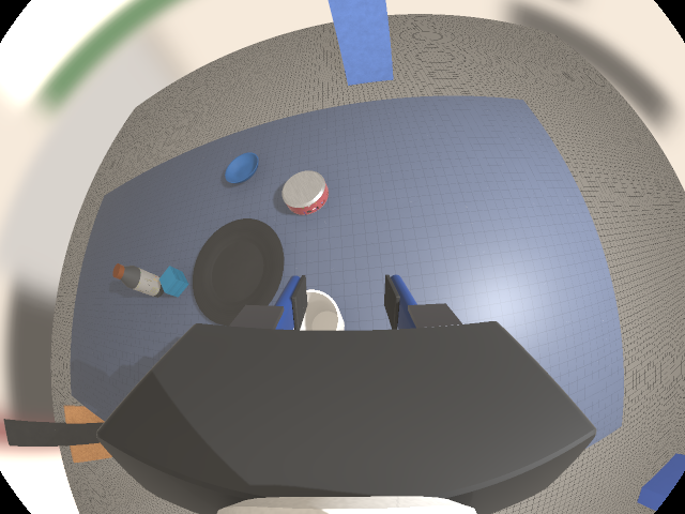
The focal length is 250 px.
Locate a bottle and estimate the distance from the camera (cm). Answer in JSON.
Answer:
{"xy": [138, 280], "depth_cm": 40.1}

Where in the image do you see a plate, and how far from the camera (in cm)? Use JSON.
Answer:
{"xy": [238, 269], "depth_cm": 44.8}

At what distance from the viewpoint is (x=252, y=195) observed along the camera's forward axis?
0.51m

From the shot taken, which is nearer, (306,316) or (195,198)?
(306,316)

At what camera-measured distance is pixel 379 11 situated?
4.102ft

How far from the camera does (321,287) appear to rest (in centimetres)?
41.0

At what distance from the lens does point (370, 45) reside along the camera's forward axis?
1.56 meters

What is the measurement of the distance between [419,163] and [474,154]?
129 mm

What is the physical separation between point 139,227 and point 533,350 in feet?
3.22

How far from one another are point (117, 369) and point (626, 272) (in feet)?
8.70

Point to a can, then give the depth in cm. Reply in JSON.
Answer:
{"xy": [305, 193], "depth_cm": 44.1}

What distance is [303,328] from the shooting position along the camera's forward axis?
356mm

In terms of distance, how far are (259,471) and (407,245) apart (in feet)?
1.31

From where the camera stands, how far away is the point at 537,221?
1.227 ft

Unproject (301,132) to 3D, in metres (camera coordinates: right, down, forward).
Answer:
(-0.101, -0.304, 0.557)

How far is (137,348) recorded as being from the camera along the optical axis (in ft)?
1.44

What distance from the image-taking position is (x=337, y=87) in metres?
1.98

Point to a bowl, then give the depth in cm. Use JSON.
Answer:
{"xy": [242, 168], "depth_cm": 54.5}

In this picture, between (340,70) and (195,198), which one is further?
(340,70)

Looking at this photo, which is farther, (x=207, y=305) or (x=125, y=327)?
(x=125, y=327)

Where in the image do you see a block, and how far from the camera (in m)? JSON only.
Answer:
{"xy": [173, 282], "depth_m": 0.427}

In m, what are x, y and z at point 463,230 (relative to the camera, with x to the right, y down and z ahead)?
(0.209, -0.045, 0.398)
